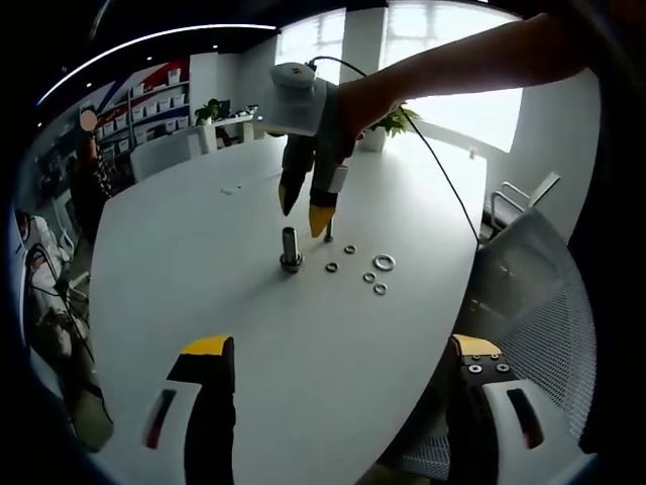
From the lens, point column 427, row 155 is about 1062mm away.
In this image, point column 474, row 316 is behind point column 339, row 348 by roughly 49mm.
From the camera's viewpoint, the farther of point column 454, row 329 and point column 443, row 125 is point column 443, row 125.
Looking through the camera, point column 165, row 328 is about 205mm away.
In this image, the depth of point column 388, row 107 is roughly 194mm.
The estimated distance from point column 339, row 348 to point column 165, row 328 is 234mm.
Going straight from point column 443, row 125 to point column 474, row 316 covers 2627mm.
